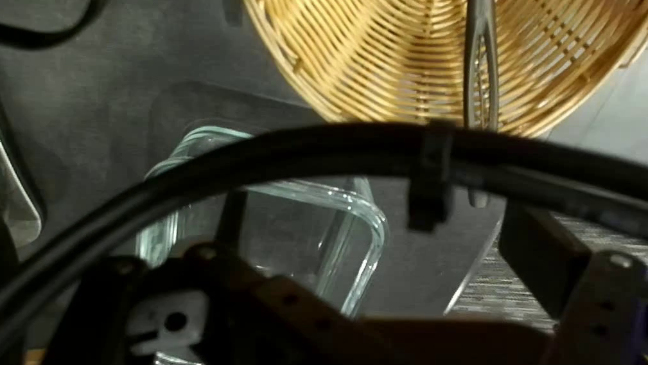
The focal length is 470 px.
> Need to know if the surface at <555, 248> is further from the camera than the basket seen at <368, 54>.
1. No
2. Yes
1
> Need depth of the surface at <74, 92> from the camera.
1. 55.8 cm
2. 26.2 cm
2
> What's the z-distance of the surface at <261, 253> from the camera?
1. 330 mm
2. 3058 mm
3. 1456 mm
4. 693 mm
1
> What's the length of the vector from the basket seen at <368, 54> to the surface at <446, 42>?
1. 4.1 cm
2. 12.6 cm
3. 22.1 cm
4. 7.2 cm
1
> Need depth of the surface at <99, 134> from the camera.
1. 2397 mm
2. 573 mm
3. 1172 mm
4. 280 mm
4
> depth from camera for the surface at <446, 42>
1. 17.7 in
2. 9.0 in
2
